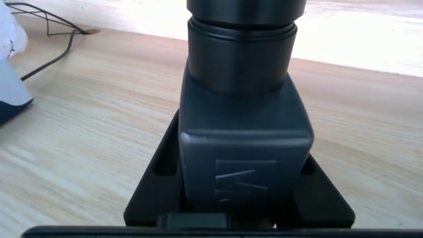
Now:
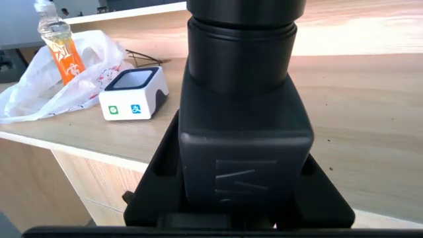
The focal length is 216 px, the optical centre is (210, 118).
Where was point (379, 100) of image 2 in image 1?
[355, 180]
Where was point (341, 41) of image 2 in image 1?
[325, 43]
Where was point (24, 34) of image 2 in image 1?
out of view
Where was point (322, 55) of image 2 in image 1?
[296, 57]
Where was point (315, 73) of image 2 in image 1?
hidden
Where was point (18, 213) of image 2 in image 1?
out of view
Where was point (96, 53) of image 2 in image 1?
out of view
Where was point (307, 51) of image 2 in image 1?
hidden
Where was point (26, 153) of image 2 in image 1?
out of view
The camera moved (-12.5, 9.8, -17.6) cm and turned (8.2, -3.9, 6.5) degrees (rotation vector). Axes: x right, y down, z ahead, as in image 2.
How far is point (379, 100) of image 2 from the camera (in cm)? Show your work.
Match in image 1: (355, 180)
Lens distortion: small
Without the rotation = (355, 180) rotated by (-8.2, 3.9, -6.5) degrees = (394, 200)
Disparity in y = 200 - 100 = 100 px
Pixels from centre = 200 - 118 = 82 px
Depth = (focal length · move down - pixels from centre · move ahead) / disparity = (216 · 9.8 - 82 · (-17.6)) / 100 = (2116.8 - (-1443.2)) / 100 = 3560 / 100 = 35.6 cm
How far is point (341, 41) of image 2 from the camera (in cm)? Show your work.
Match in image 1: (325, 43)
Lens distortion: small
Without the rotation = (325, 43) rotated by (-8.2, 3.9, -6.5) degrees = (331, 61)
Disparity in y = 61 - 41 = 20 px
Pixels from centre = 61 - 118 = -57 px
Depth = (focal length · move down - pixels from centre · move ahead) / disparity = (216 · 9.8 - (-57) · (-17.6)) / 20 = (2116.8 - 1003.2) / 20 = 1113.6 / 20 = 55.7 cm
